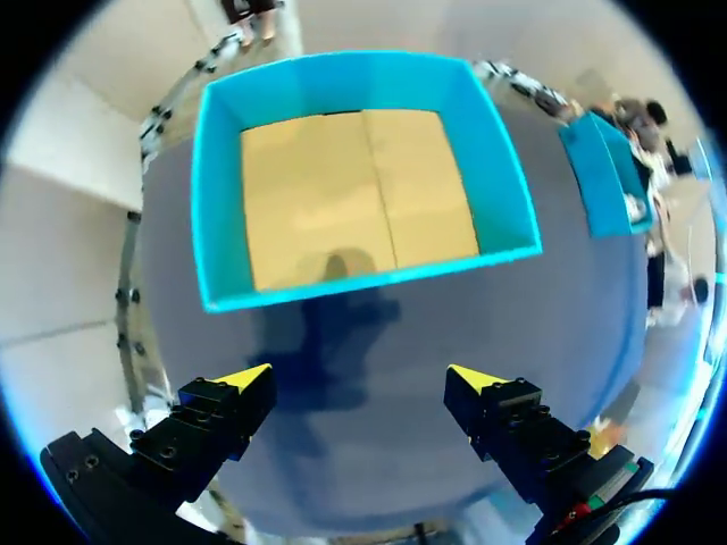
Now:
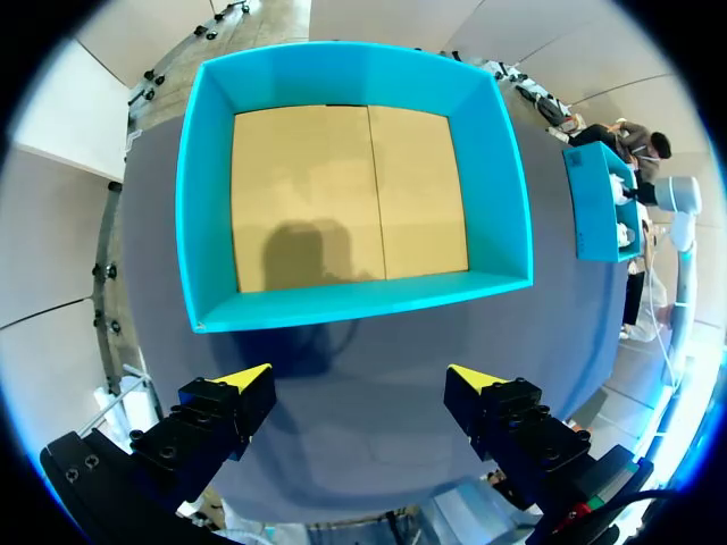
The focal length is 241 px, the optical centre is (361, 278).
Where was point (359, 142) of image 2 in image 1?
[358, 144]
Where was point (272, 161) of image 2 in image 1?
[279, 169]
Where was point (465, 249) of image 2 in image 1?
[473, 233]
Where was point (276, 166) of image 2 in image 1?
[284, 173]
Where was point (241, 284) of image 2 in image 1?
[257, 284]
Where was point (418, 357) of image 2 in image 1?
[439, 348]
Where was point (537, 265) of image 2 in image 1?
[550, 245]
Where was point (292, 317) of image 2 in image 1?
[300, 292]
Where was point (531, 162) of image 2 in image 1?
[527, 146]
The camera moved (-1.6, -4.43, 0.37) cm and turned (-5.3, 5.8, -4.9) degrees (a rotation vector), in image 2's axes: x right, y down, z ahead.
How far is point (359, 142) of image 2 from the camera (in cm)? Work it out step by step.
Match in image 1: (358, 144)
Lens distortion: too large to triangulate
Depth ≈ 31.6 cm
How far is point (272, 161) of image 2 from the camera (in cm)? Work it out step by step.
Match in image 1: (279, 169)
Lens distortion: too large to triangulate
Depth ≈ 29.6 cm
